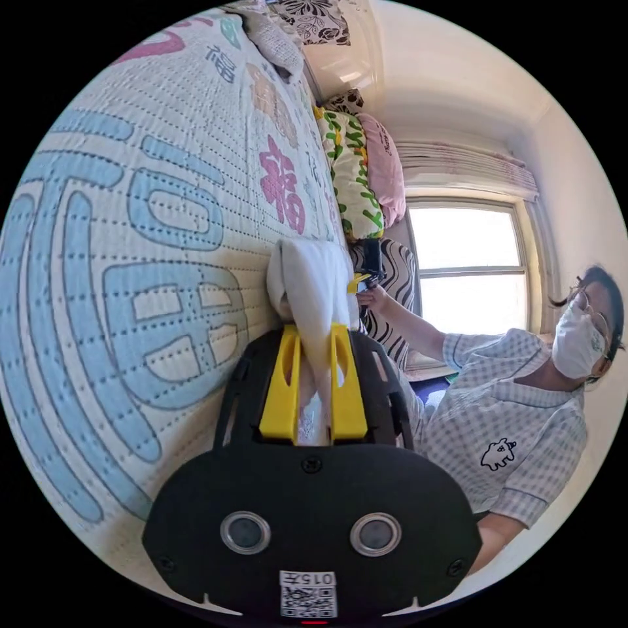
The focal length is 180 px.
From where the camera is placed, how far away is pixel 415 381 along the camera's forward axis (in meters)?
1.199

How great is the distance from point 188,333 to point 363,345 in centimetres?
8.9

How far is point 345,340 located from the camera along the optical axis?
104mm

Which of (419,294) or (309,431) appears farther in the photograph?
(419,294)

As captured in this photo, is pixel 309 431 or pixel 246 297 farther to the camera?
pixel 309 431

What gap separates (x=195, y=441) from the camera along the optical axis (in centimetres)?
6.1

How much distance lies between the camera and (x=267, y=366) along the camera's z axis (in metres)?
0.086

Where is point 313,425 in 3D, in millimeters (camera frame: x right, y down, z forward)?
(-4, 127, 200)

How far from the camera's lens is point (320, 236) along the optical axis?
12.56 inches

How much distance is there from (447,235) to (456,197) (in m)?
0.443

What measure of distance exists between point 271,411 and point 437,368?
1.539m

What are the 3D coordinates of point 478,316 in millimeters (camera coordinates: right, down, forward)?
(1616, -30, 1405)

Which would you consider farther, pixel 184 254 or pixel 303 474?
pixel 184 254

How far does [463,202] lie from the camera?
125.6cm

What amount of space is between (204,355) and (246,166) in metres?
0.142

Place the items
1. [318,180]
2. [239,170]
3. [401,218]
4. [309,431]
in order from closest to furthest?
1. [239,170]
2. [309,431]
3. [318,180]
4. [401,218]

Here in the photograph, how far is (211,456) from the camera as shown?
44 millimetres

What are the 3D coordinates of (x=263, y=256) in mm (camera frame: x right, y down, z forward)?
(-41, -49, 135)

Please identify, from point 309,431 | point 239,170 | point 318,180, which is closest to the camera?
point 239,170

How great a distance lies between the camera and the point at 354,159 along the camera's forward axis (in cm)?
77.4

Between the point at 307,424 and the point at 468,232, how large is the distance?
6.978 feet

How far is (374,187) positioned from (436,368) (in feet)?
4.444

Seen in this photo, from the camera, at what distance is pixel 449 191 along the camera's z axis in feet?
3.906
